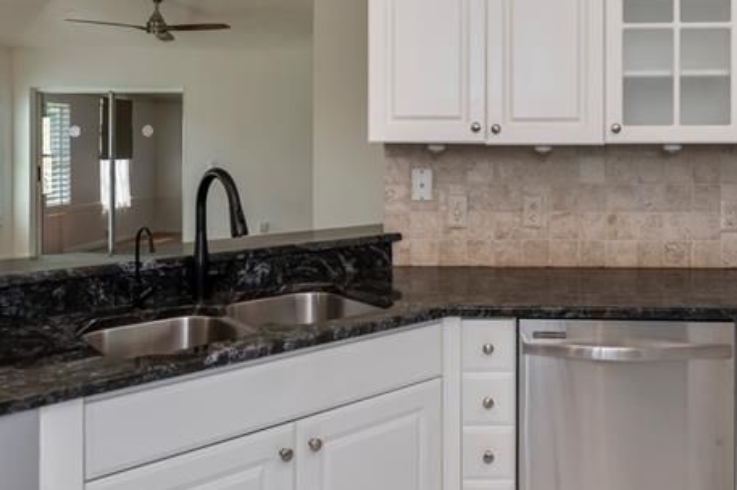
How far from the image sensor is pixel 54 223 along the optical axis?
7.95 metres

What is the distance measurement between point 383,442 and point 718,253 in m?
1.39

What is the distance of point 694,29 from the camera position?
2.02 metres

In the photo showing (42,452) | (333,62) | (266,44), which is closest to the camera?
(42,452)

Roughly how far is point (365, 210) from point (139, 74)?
4.55 m

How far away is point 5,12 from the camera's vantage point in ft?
21.2

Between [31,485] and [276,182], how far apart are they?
258 inches

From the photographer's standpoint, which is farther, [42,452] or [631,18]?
[631,18]

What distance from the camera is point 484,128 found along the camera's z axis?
219 cm

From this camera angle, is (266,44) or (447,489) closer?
(447,489)

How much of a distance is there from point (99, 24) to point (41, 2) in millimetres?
493

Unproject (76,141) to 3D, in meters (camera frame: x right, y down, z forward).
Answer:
(-3.11, -1.20, 7.89)

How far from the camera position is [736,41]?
199cm

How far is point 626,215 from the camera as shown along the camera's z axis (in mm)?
2406

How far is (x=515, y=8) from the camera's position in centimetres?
210

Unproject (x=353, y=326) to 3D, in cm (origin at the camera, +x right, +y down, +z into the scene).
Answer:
(-2, 19, 178)

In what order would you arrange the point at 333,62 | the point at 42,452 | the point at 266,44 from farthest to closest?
1. the point at 266,44
2. the point at 333,62
3. the point at 42,452

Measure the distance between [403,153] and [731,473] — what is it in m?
1.46

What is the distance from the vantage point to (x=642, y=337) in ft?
6.15

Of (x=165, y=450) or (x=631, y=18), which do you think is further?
(x=631, y=18)

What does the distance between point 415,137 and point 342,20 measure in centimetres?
221

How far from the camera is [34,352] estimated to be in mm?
1646

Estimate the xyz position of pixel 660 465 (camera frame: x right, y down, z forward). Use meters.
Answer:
(0.82, 0.60, 1.94)
